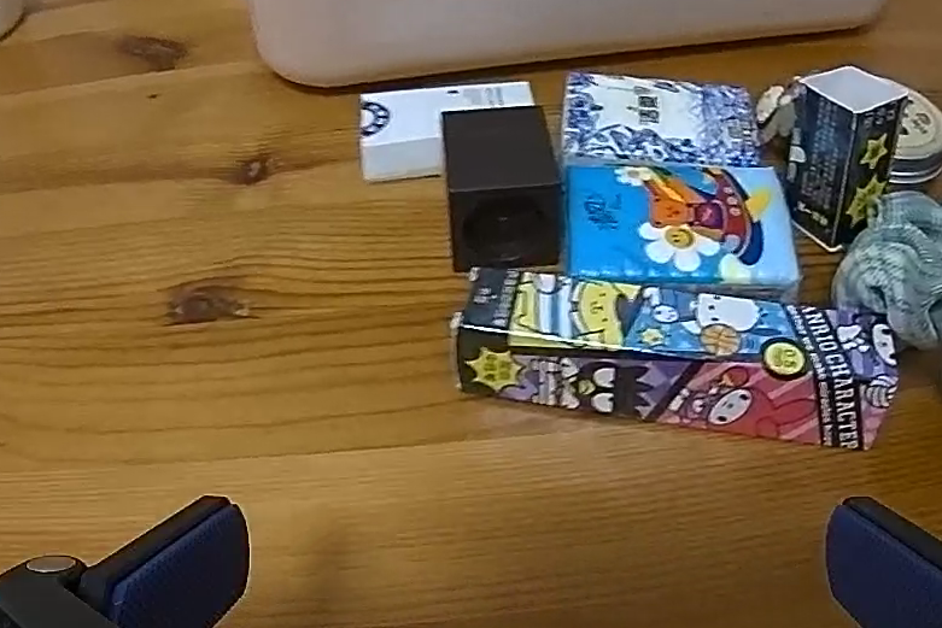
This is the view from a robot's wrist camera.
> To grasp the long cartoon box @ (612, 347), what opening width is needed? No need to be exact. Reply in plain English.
The long cartoon box @ (612, 347): about 34mm.
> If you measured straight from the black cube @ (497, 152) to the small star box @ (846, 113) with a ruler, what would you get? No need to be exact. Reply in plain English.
roughly 102mm
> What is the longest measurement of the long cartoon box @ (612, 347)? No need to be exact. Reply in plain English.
111mm or so.
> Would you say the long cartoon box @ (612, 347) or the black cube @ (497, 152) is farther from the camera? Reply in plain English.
The black cube is more distant.
